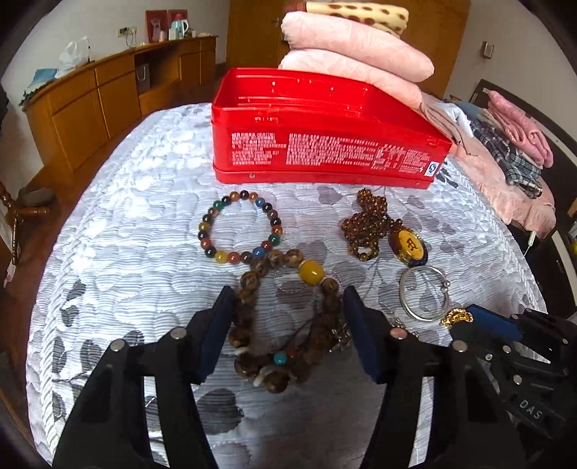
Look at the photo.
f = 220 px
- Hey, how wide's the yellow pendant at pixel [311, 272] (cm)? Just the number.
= 1.6
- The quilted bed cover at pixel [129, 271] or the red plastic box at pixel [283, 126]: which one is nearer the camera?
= quilted bed cover
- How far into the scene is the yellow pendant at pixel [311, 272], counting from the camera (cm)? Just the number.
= 13.2
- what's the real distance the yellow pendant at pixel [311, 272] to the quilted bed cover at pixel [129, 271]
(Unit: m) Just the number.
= 0.123
